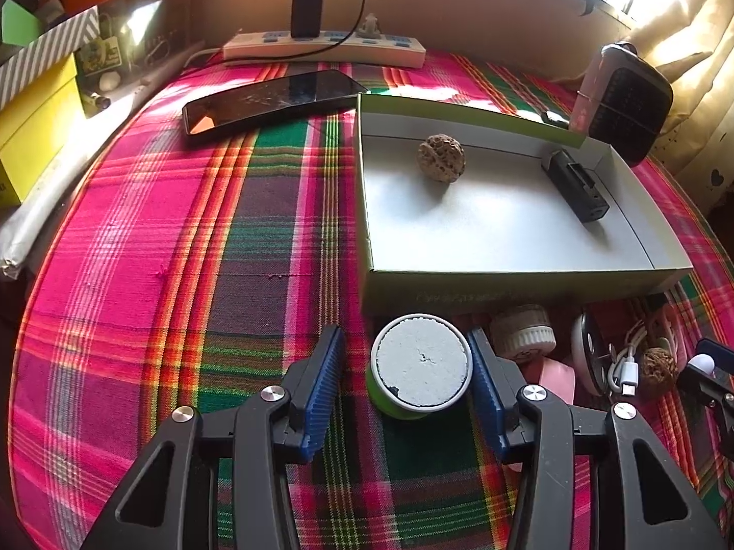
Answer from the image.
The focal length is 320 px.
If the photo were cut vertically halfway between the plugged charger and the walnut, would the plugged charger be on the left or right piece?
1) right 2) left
2)

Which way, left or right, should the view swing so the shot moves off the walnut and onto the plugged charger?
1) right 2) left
2)

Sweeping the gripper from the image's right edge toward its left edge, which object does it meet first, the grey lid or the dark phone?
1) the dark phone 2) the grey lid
2)

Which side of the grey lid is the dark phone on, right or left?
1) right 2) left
2)

